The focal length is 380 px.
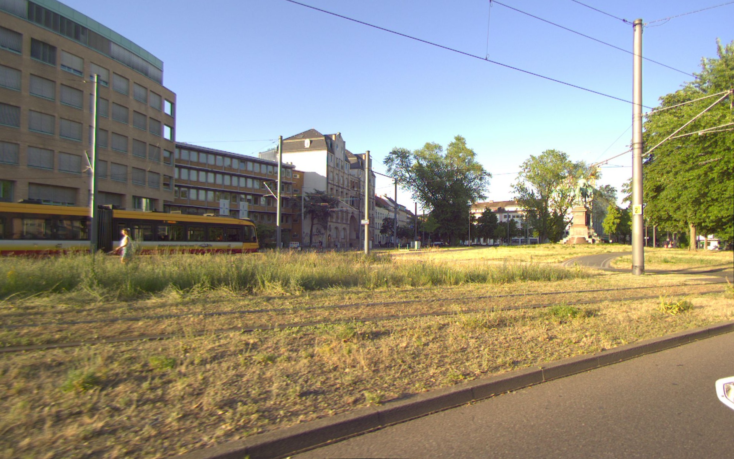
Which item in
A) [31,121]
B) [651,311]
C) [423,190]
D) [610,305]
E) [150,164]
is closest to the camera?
[651,311]

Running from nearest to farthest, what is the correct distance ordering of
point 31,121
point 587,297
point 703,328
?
point 703,328, point 587,297, point 31,121

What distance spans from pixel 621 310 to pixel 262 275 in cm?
789

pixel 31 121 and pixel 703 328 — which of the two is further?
pixel 31 121

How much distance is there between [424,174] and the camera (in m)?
71.0

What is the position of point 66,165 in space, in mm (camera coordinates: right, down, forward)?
(-33018, -6982, 41013)

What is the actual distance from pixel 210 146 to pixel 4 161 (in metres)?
31.1

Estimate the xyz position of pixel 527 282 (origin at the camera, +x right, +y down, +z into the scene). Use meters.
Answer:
(5.17, 1.57, 12.32)

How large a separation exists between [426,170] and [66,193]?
56.8 m

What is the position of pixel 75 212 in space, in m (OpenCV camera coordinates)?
(-18.75, -1.23, 23.97)

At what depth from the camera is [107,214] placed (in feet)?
83.5

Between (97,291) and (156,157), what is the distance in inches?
2072

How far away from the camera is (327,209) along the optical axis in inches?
2983

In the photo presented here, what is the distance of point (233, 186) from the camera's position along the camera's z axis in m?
68.7

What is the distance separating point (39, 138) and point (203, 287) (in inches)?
1716

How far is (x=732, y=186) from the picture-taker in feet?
92.3

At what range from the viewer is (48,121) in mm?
39432

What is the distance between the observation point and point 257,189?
72.5m

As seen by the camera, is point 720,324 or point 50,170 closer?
point 720,324

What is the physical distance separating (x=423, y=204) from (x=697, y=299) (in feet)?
216

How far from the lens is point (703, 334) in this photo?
18.9ft

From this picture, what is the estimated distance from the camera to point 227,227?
117 ft
